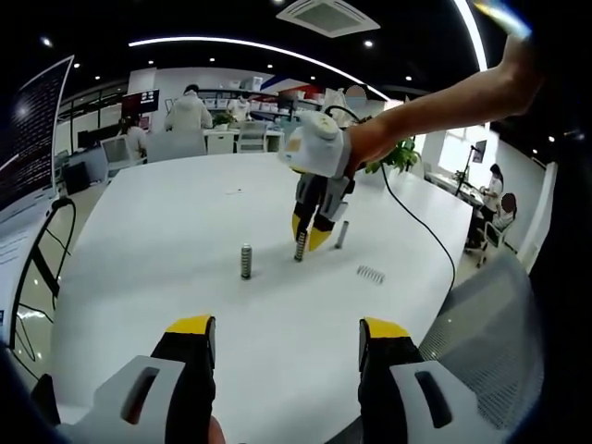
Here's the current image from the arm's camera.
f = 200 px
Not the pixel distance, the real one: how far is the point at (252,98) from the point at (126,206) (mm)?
Just about 5884mm.
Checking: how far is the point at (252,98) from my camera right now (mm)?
It's 4780mm away.
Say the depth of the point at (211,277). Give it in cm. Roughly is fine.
The camera is 28cm from the point at (211,277).
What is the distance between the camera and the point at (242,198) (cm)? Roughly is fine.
Roughly 54cm from the viewpoint.
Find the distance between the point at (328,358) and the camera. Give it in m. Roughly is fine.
I'd estimate 0.19m.
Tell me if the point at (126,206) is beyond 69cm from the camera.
no
